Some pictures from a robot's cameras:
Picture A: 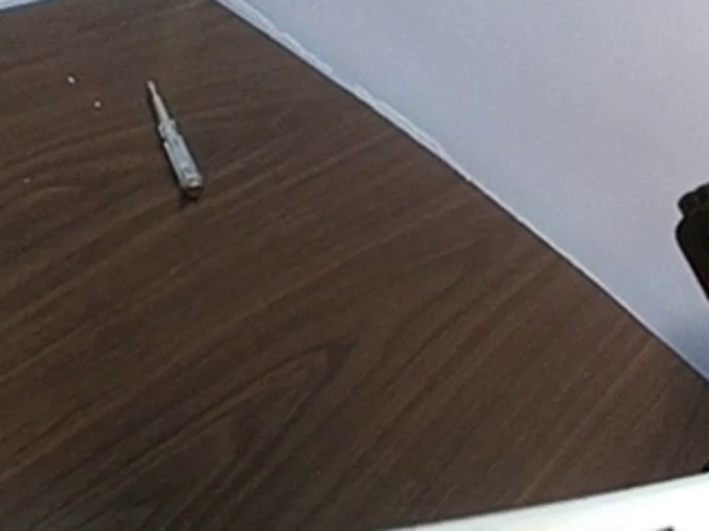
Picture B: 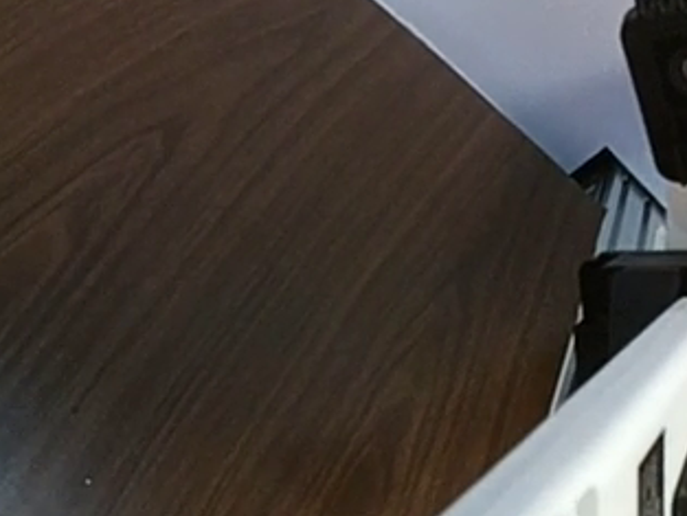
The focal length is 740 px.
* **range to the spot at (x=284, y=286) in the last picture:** 38.0 centimeters
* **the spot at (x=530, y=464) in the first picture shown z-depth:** 40.9 centimeters
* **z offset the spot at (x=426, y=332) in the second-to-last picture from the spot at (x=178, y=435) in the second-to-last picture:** 11.6 centimeters
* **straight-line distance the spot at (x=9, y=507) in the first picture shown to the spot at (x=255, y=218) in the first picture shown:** 25.0 centimeters
